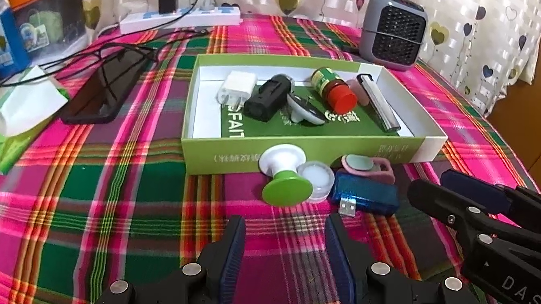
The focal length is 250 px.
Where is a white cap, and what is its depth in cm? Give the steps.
Pixel: (316, 181)
Edges: (311, 161), (325, 199)
Span in pixels = √((325 − 311)² + (199 − 161)²) = 40 px
Real span ≈ 2.9 cm
Distance = focal length × real span ÷ span in pixels = 250 × 2.9 ÷ 40 = 18.1 cm
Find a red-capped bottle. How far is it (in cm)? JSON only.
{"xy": [334, 88], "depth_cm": 24.7}
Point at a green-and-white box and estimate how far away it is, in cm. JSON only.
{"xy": [211, 161], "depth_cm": 17.0}
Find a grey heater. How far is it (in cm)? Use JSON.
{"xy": [395, 37], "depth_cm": 35.5}
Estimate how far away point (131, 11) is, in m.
0.447
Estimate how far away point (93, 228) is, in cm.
13.2
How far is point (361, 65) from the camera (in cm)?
29.9
